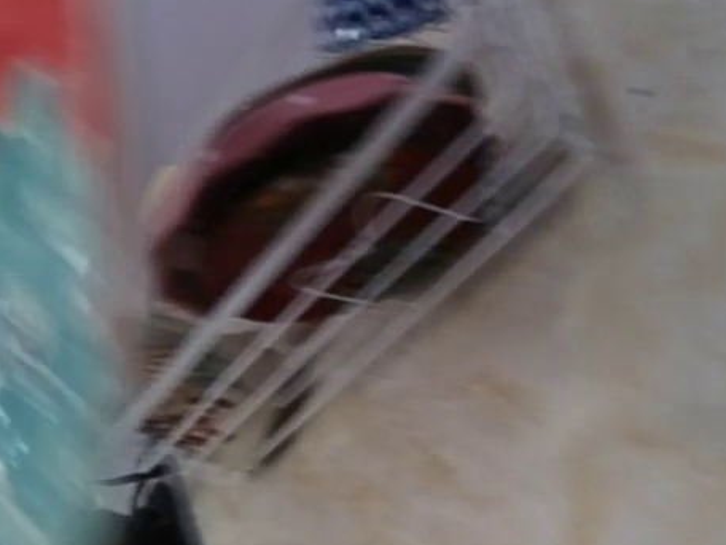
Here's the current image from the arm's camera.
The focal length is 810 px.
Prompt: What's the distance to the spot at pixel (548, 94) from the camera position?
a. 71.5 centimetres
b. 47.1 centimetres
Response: b.

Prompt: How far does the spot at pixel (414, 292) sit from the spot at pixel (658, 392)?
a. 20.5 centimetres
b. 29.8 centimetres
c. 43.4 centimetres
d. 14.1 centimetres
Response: a.

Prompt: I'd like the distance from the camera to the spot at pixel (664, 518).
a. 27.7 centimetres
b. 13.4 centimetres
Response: a.

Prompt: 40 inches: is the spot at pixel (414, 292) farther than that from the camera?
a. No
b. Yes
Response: a.

